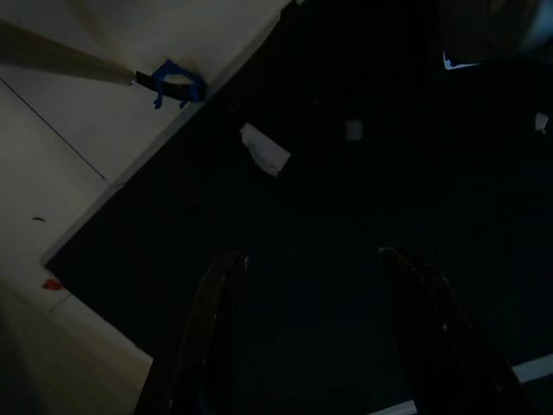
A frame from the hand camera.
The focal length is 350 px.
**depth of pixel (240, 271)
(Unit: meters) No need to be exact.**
Around 0.10m.

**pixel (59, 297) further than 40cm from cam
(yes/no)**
Yes

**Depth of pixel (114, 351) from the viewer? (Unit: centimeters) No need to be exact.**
76cm.

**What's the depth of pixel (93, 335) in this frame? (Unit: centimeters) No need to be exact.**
Depth: 75cm.

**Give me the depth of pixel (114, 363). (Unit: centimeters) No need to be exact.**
Looks like 78cm.

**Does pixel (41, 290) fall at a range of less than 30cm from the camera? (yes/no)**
No

